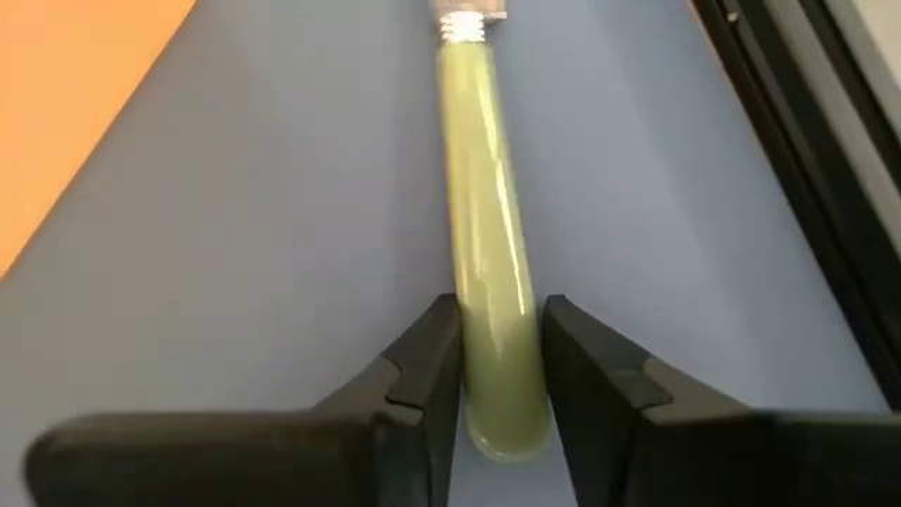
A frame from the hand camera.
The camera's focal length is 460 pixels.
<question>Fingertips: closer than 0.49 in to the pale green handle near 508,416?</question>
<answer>no</answer>
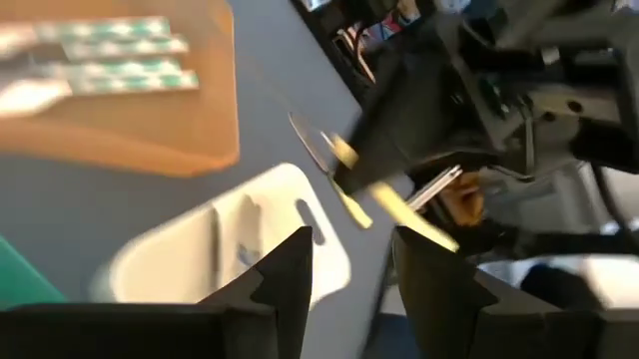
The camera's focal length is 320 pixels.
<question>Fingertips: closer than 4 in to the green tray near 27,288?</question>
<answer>no</answer>
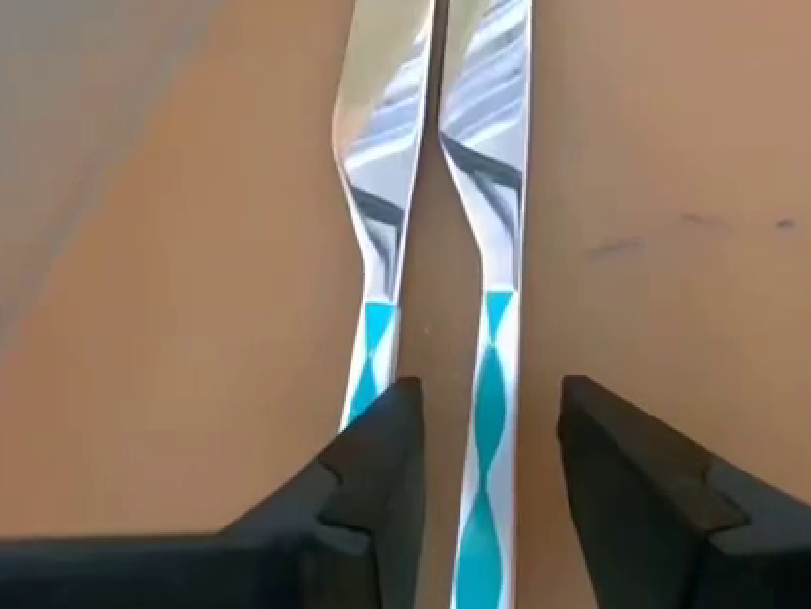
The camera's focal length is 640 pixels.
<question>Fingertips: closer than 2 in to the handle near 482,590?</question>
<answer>yes</answer>
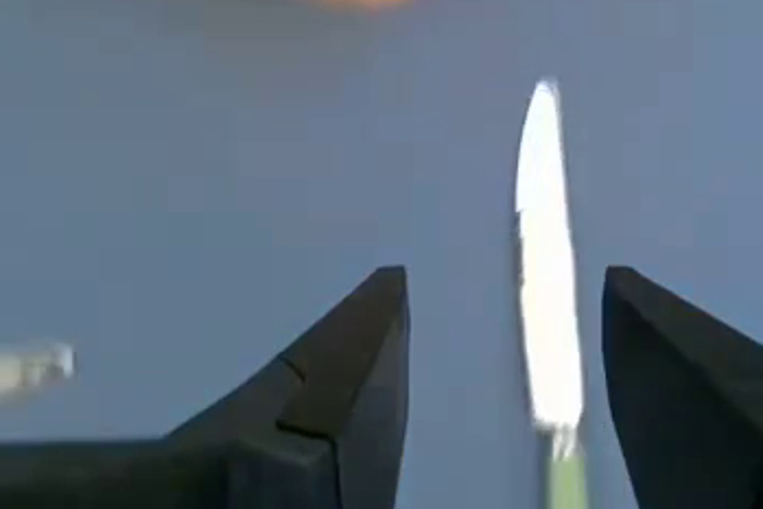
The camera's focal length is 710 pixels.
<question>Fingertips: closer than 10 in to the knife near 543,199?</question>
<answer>yes</answer>
